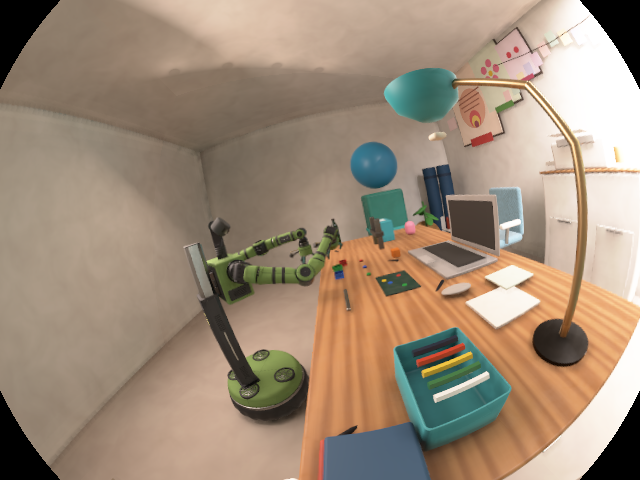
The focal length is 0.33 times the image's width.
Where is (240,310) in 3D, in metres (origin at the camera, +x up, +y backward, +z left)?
(-1.031, -2.853, 1.163)

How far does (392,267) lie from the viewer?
1.124 meters

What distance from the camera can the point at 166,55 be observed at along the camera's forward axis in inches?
42.10

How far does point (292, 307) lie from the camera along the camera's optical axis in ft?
8.699

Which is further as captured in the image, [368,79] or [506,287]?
[368,79]

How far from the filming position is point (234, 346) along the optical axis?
1.038 m

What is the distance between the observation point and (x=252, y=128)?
11.969 ft

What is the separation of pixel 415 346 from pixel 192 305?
11.367ft

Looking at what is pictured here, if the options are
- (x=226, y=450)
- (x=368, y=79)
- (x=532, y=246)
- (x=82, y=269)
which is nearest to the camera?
(x=226, y=450)

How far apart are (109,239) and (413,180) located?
16.290 feet

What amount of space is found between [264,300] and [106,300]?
87.76 inches

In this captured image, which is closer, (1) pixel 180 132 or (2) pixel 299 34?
(2) pixel 299 34

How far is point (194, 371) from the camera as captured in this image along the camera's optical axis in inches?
60.15

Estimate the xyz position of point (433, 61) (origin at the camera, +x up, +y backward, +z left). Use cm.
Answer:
(262.3, -202.8, -166.8)

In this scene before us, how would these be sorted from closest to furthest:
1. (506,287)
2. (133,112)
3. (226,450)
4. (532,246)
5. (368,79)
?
1. (506,287)
2. (226,450)
3. (133,112)
4. (532,246)
5. (368,79)

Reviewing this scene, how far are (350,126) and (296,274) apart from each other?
370.3cm

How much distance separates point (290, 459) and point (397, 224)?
3.018 m

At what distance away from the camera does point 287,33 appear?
138.4 cm

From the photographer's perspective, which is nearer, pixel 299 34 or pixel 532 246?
pixel 299 34

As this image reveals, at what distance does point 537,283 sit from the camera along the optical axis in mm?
485

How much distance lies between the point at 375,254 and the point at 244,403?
131.1 cm

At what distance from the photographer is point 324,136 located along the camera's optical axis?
377.7cm

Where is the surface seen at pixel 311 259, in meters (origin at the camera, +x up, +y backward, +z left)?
(-0.093, -1.012, 0.041)
